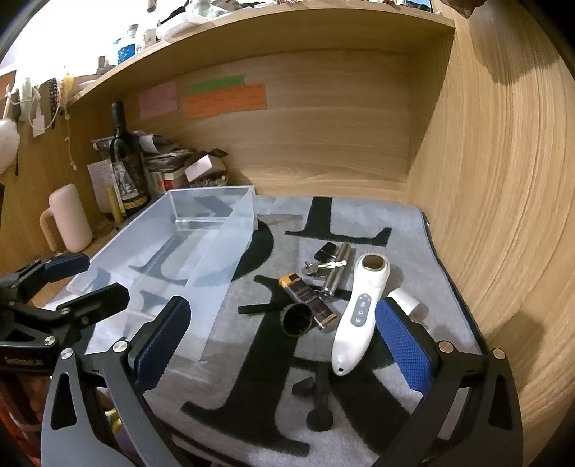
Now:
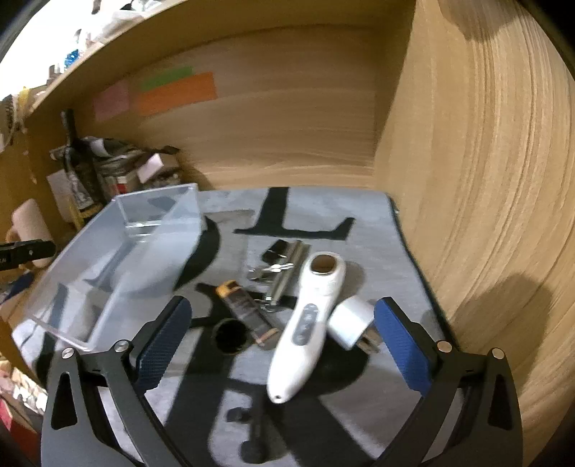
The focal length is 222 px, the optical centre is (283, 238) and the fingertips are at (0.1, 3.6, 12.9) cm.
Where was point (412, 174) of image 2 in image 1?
[443, 191]
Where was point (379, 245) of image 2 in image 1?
[413, 251]
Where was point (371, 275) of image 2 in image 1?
[407, 276]
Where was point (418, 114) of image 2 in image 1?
[451, 139]
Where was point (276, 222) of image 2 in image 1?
[324, 227]
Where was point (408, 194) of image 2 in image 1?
[439, 209]
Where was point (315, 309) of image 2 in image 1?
[368, 298]
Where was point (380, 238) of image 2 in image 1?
[414, 246]
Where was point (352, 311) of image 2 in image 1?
[400, 299]
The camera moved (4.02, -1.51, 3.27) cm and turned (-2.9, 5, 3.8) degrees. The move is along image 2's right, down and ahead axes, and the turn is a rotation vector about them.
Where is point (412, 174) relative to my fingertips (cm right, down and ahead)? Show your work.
Same point in image 1: (443, 191)
Lens distortion: too large to triangulate
Depth ≈ 22.1 cm
Right of the camera ≈ 15.1 cm
Down from the camera ≈ -7.5 cm
Offset = (right, down, depth) - fingertips = (15.1, -7.5, 22.1) - (0.1, 3.6, 12.9) = (15.0, -11.1, 9.2) cm
Between the fingers? no
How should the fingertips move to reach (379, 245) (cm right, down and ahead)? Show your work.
Same point in image 1: (413, 251)
Lens distortion: significant, but it mostly cancels in the depth
Corrected for the turn = (413, 251) rotated by (2.9, -5, -3.8) degrees = (388, 232)
Parallax in y = 232 - 245 = -13 px
Pixels from centre = 232 - 238 = -6 px
Depth = (focal length · move down - pixels from centre · move ahead) / parallax = (222 · (-1.51) - (-6) · 3.27) / (-13) = (-335.22 - (-19.62)) / (-13) = -315.6 / (-13) = 24.3 cm
Right of the camera ≈ 11.1 cm
Down from the camera ≈ 0.8 cm
Offset = (right, down, depth) - fingertips = (11.1, 0.8, 24.3) - (0.1, 3.6, 12.9) = (11.0, -2.8, 11.4) cm
Between the fingers? no
